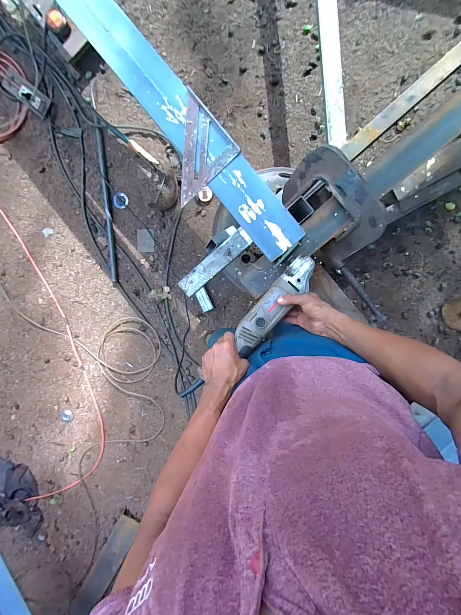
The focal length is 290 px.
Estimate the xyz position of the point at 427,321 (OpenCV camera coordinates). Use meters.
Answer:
(0.885, 0.061, 1.287)

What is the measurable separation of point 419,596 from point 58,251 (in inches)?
65.90

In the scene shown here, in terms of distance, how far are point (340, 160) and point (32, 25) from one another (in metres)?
1.60

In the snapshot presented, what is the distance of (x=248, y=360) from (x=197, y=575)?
446 mm

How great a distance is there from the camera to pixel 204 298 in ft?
4.47

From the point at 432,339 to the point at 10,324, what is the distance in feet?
6.92

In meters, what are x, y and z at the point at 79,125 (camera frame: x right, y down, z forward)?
(-0.708, -0.854, 1.346)

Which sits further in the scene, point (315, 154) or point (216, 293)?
point (216, 293)

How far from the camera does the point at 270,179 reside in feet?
3.40

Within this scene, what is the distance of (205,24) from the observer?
1.25 metres

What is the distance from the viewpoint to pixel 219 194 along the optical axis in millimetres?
644

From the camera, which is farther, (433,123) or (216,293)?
(216,293)

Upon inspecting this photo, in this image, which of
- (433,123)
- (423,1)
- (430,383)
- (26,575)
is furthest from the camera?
(26,575)

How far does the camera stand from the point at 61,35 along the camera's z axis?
3.985 feet

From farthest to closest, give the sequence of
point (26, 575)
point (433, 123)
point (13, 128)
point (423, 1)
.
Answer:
point (26, 575), point (13, 128), point (423, 1), point (433, 123)

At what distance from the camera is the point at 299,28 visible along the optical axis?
1.20m

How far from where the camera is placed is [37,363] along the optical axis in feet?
5.12

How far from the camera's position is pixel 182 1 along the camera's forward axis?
1248mm

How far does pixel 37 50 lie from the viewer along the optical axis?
4.282ft

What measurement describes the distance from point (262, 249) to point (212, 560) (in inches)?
21.79

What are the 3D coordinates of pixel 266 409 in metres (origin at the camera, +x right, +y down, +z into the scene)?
(0.039, 0.112, 0.316)

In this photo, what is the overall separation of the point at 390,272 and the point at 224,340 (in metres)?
1.01

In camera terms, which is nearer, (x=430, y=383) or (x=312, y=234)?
(x=430, y=383)
